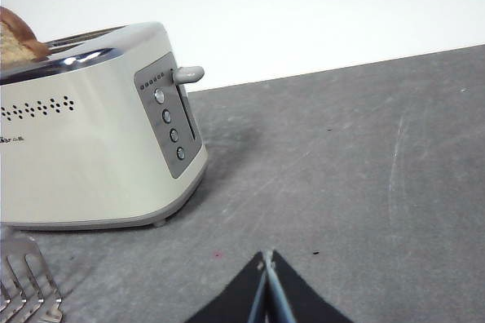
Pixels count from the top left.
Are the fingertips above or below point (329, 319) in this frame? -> above
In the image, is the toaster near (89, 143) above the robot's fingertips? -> yes
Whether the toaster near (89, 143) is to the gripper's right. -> no
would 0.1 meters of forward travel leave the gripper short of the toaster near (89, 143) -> yes
